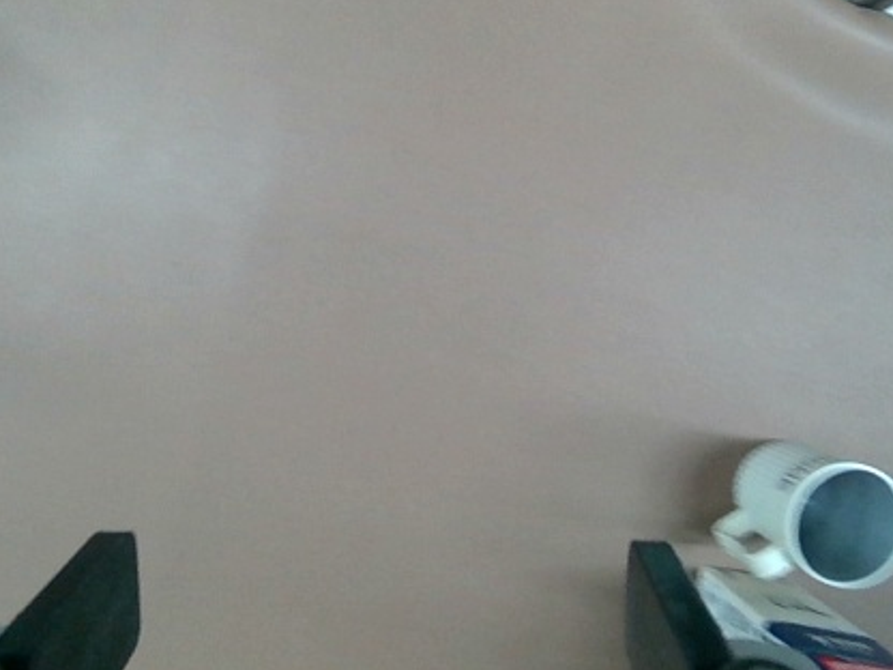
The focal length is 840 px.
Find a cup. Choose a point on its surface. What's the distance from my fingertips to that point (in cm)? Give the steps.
Where the fingertips would meet: at (383, 585), depth ≈ 16.4 cm
Cup: at (823, 514), depth ≈ 58.6 cm
Forward = object depth - fingertip depth = 58.6 - 16.4 = 42.2 cm
Right of the fingertips ≈ 28.5 cm
Down from the fingertips ≈ 11.0 cm
Straight-line distance = sqrt(forward^2 + right^2 + down^2) = sqrt(42.2^2 + 28.5^2 + 11.0^2) = 52.1 cm
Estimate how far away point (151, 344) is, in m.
0.625
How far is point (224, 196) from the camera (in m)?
0.629
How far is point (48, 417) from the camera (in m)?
0.621
